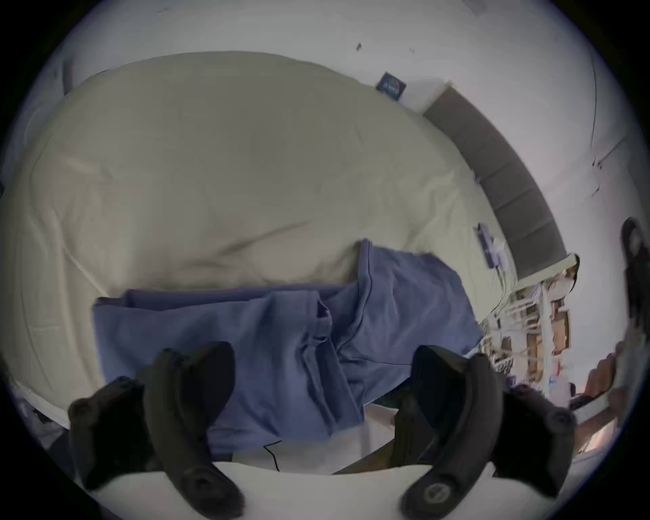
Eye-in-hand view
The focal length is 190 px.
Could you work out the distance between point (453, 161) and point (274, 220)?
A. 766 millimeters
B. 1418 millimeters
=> A
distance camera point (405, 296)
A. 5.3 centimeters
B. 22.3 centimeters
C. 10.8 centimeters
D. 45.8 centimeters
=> B
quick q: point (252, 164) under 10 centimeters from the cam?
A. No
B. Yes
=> A
